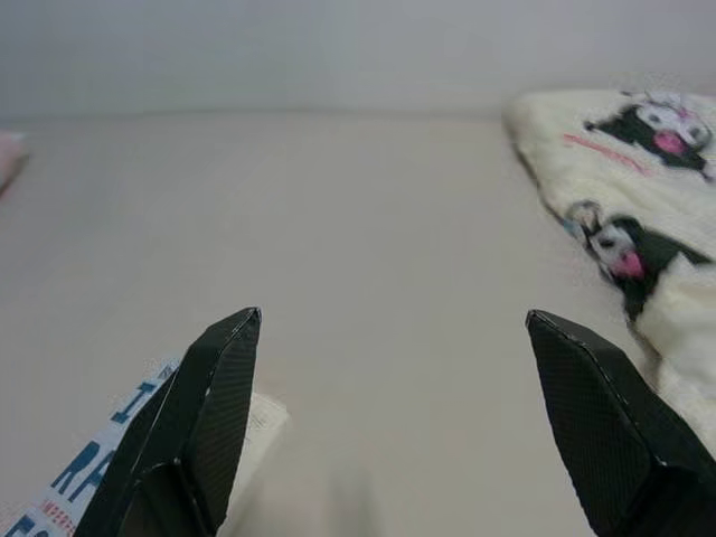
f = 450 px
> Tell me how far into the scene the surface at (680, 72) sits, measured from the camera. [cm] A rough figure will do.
86 cm.
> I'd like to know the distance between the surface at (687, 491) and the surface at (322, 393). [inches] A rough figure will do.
~15 in
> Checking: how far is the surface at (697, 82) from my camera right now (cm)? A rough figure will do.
Approximately 87 cm.
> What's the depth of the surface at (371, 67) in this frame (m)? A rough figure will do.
Looks like 0.86 m.
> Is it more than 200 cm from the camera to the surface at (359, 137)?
nope
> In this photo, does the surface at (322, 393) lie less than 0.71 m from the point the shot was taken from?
yep
